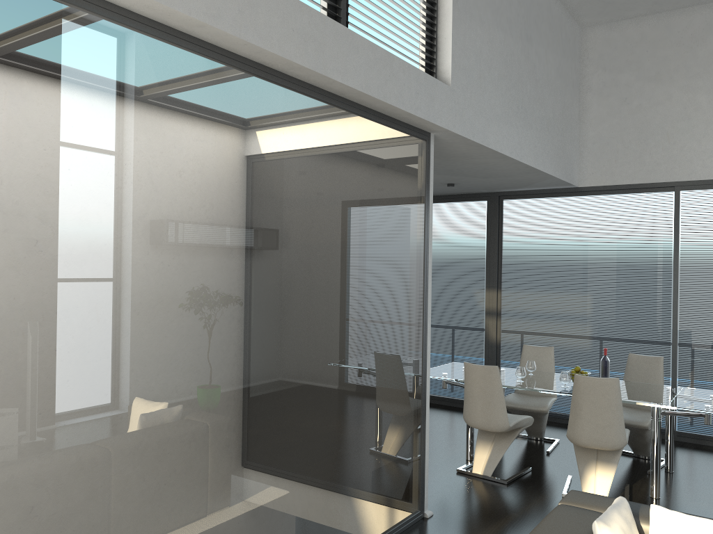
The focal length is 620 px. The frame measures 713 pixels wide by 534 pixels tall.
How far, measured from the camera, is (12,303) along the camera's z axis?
199cm

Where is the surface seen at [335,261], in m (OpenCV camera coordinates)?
(-0.12, -0.03, 3.43)

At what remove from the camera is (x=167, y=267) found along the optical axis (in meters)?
2.49

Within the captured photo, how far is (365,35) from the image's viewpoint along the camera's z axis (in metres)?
3.67

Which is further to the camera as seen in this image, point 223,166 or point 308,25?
point 308,25

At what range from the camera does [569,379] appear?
5.33 m

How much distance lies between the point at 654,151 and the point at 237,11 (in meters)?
5.42

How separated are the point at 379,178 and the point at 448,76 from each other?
3.37 ft

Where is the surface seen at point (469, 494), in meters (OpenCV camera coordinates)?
(0.88, 1.77, 4.79)

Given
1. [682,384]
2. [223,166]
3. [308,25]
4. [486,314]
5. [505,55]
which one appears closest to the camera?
[223,166]

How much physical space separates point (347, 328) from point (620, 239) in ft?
14.5

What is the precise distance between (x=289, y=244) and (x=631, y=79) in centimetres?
525

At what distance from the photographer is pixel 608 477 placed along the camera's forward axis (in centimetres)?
473

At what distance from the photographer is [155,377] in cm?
245

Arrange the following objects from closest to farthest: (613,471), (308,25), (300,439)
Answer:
(308,25) < (300,439) < (613,471)

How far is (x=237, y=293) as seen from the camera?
281 centimetres

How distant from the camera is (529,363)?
234 inches

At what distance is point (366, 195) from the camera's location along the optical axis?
12.1 feet

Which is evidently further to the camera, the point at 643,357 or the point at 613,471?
the point at 643,357

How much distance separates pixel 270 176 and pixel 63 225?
108 centimetres

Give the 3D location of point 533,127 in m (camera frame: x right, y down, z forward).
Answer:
(1.62, -1.28, 5.67)

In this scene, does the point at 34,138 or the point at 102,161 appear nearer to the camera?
the point at 34,138

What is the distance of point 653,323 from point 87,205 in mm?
6038
